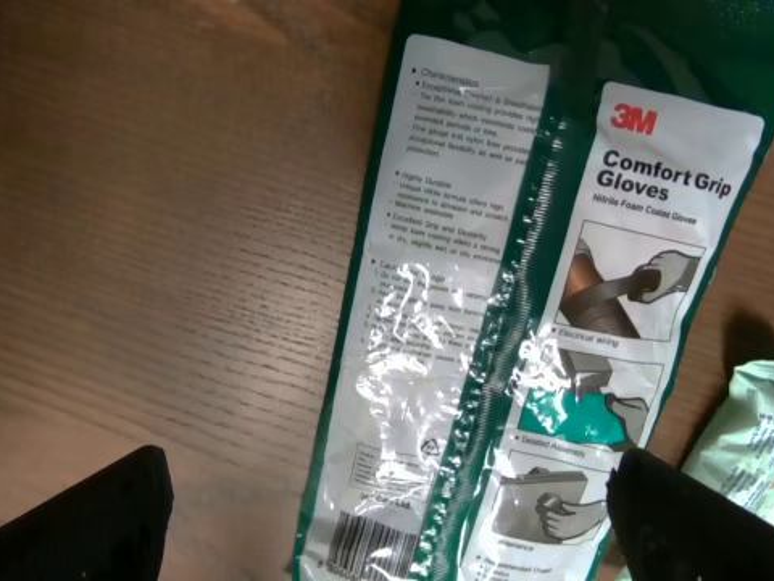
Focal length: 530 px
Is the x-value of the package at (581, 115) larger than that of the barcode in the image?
Yes.
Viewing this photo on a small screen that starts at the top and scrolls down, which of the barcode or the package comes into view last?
The barcode.
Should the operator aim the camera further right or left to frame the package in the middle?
Right.
